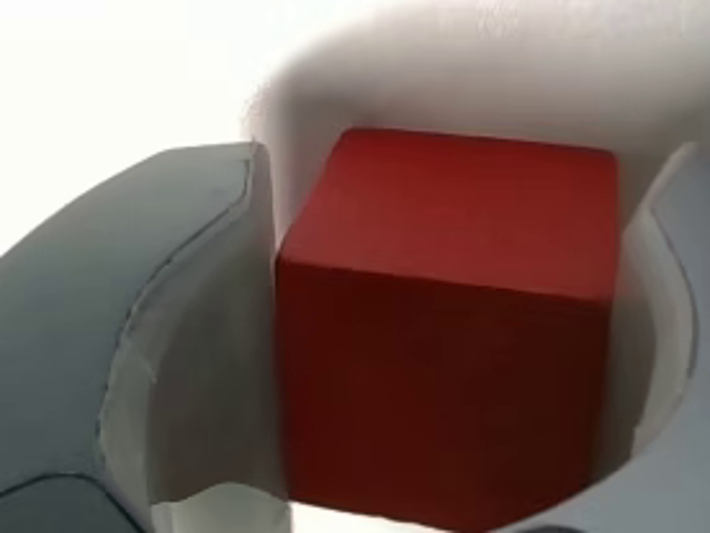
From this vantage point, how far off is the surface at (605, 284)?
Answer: Approx. 4.5 in
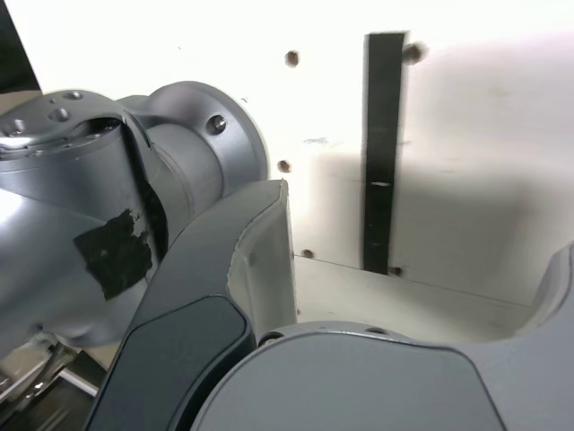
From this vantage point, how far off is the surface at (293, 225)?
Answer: Approx. 10.0 in
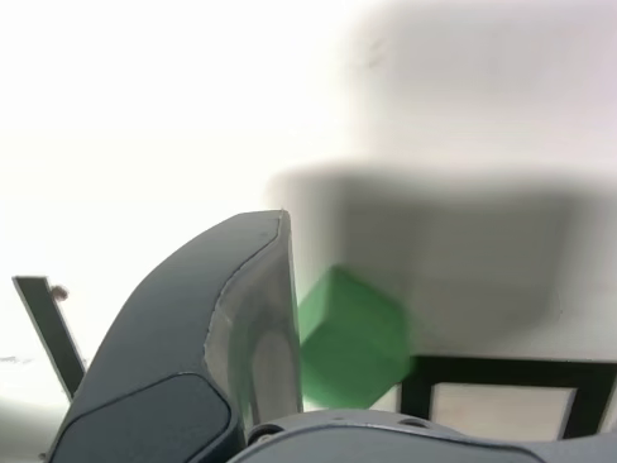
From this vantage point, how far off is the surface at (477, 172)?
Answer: Approx. 7.3 in
